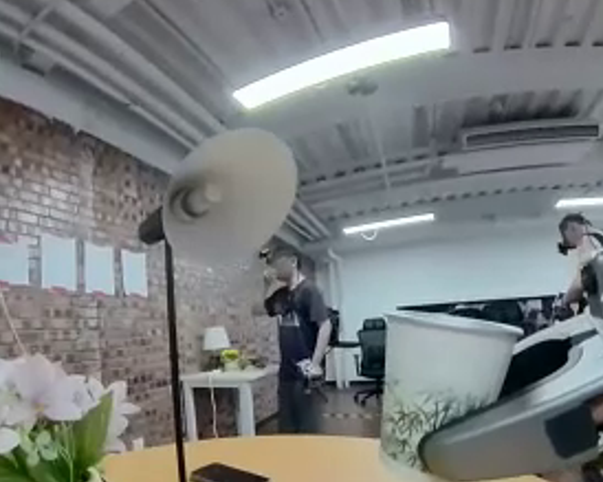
Q1. What distance separates the surface at (x=340, y=234) from the surface at (x=227, y=313), in metres?
A1. 2.75 metres

Q2. What's the depth to the surface at (x=67, y=97), in metres?
A2. 1.75 metres

Q3. What's the depth to the surface at (x=340, y=234), in metres?
A3. 5.25 metres

Q4. Measure how much further back the surface at (x=227, y=313) is relative to the surface at (x=84, y=304). (in metres)
A4. 1.40 metres

Q5. does the camera sit more than 4.2 metres from the surface at (x=443, y=82)
True or false?
A5. false

Q6. I need the actual distance from the surface at (x=115, y=91) to the surface at (x=84, y=304), not the on-screen one. (in metres)
A6. 1.28 metres

Q7. Estimate how far from the lens the surface at (x=115, y=91) is. (in metres)
A7. 1.81 metres

